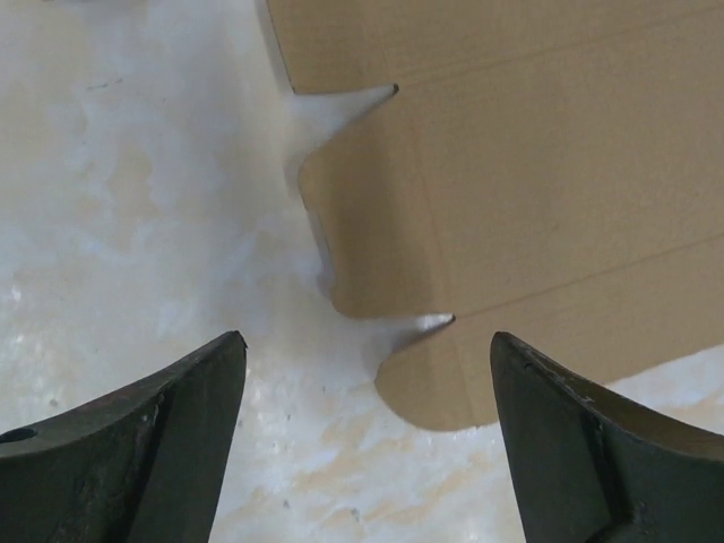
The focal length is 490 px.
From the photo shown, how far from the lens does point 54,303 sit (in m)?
0.18

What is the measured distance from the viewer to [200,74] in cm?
17.4

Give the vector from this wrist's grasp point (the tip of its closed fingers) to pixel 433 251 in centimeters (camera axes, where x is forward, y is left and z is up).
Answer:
(4.4, -2.7, 2.9)

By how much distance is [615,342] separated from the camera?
0.684 ft

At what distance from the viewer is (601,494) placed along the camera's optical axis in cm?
7.5

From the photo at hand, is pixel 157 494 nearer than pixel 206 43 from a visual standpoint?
Yes

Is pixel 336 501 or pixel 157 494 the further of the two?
pixel 336 501

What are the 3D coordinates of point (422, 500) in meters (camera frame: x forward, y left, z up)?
(0.212, -0.027, -0.100)

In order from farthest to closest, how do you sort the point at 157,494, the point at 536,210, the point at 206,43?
the point at 536,210 → the point at 206,43 → the point at 157,494

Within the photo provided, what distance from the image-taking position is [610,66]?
187mm

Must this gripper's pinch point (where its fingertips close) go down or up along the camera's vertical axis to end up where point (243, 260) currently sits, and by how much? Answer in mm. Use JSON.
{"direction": "up", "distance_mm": 26}

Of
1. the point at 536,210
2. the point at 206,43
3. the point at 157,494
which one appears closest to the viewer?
the point at 157,494

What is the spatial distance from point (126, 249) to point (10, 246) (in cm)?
3.9

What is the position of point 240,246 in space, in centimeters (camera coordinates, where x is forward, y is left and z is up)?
(18.6, 4.5, 1.0)

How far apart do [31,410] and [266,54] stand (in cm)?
15.9

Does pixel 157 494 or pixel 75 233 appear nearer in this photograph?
pixel 157 494

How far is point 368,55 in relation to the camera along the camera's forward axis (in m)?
0.18

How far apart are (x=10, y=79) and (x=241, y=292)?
4.14 inches

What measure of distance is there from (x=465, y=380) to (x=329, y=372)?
0.06 m

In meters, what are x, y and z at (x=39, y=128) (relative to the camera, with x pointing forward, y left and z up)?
(0.172, 0.112, 0.049)

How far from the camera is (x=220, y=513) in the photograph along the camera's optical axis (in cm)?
20.3

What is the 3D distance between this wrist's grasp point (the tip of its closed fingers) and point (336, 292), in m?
0.05

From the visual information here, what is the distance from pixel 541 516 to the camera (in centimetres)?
10.2

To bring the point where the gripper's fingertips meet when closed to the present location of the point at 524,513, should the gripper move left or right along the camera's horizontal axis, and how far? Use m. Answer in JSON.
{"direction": "right", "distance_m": 0.037}

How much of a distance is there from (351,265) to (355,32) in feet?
0.28

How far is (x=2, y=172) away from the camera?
0.568ft

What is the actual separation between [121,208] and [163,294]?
34 mm
